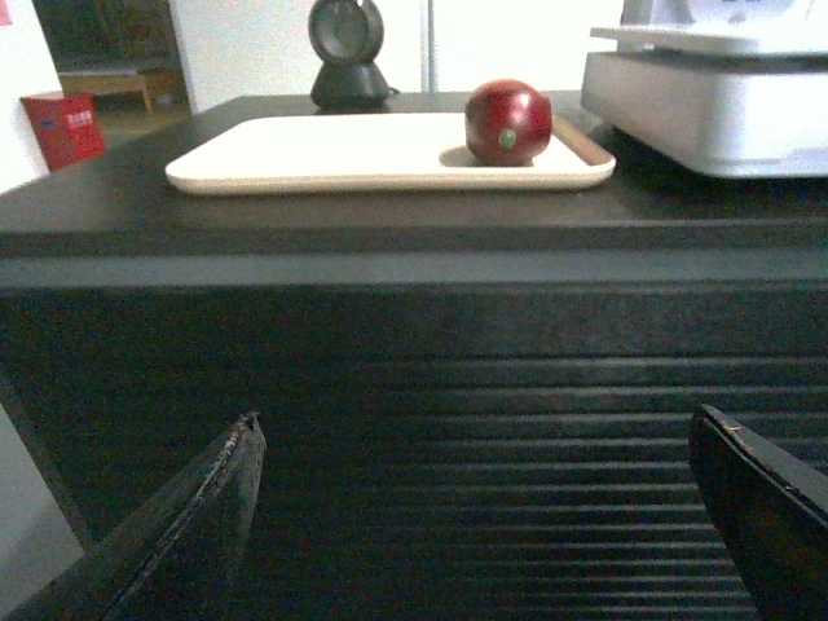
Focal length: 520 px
Input: Ignoring left-right and up-down, how far ahead of the fingers along the approach axis is the mango?
Output: roughly 28.5 cm
Input: Before approaching the mango, how far must I move horizontally and vertically to be lined up?
Output: right: 4.7 cm, up: 0.9 cm
